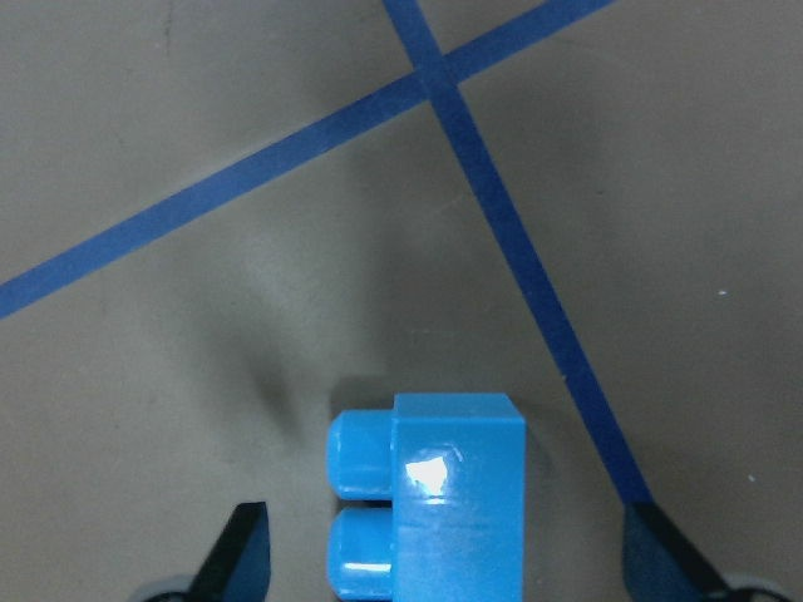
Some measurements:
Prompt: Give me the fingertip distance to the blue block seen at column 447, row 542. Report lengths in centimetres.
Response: about 1.0 centimetres

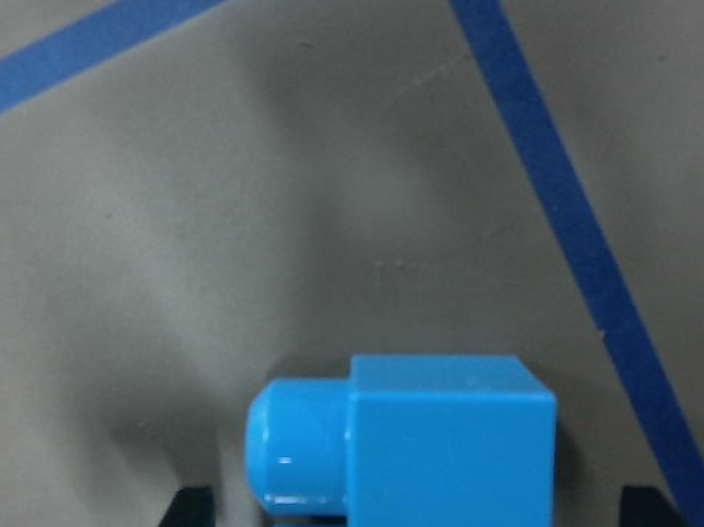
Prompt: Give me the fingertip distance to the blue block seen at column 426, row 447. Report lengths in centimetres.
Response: about 4.5 centimetres

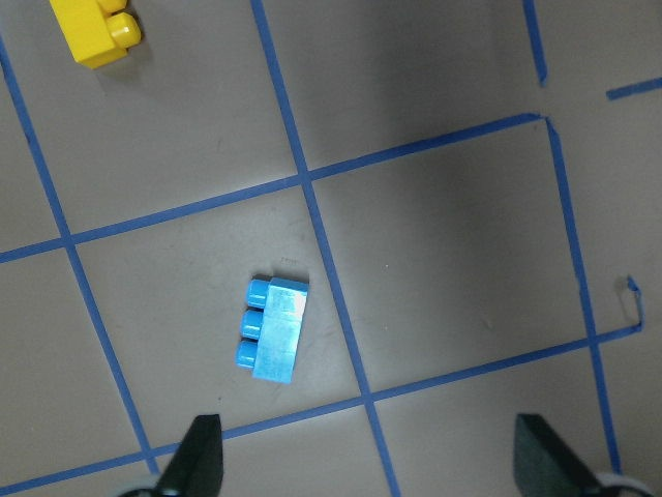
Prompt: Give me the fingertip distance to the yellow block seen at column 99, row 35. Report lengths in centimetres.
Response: about 38.9 centimetres

